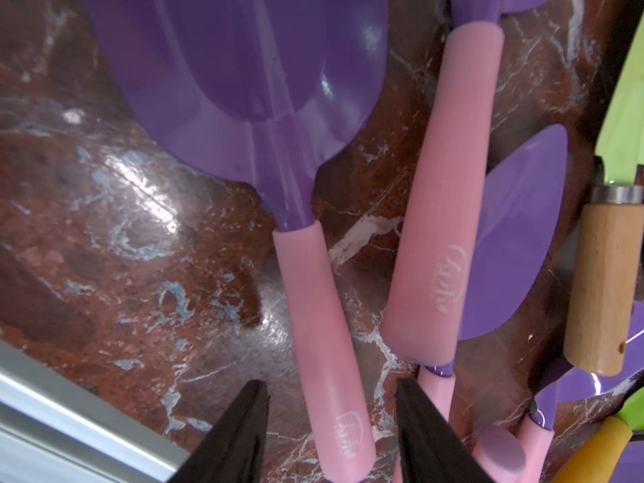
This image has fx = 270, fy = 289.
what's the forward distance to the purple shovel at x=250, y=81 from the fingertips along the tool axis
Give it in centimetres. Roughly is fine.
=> 3 cm
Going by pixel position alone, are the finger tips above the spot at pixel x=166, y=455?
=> yes
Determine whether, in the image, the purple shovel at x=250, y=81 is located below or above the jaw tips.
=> above
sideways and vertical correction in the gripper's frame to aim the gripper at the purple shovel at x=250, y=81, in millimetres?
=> 24 mm to the left, 91 mm up
